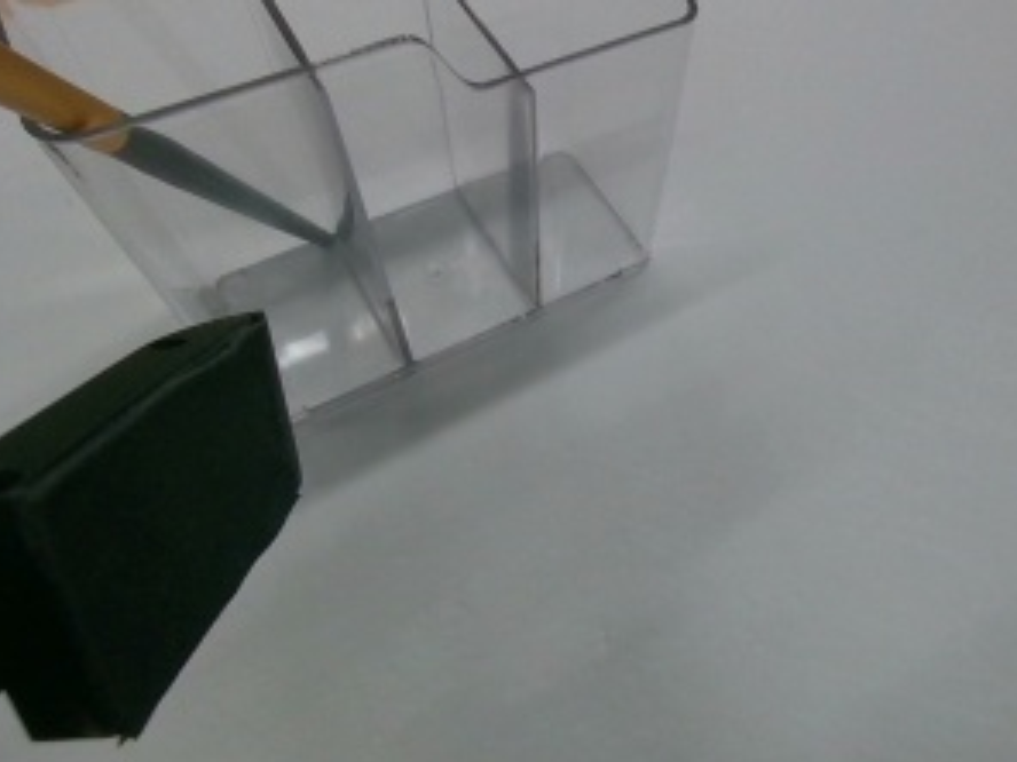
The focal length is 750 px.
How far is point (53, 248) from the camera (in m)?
0.226
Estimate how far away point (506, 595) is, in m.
0.187
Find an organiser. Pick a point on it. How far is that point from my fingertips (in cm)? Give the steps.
Where the fingertips would meet: pixel (651, 379), depth: about 10.8 cm
Organiser: pixel (455, 145), depth: about 15.4 cm
Forward = object depth - fingertip depth = 15.4 - 10.8 = 4.6 cm
Right of the fingertips: about -3.8 cm
Down from the fingertips: about -5.0 cm
Total distance = sqrt(forward^2 + right^2 + down^2) = sqrt(4.6^2 + (-3.8)^2 + (-5.0)^2) = 7.8 cm
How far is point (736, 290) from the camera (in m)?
0.237
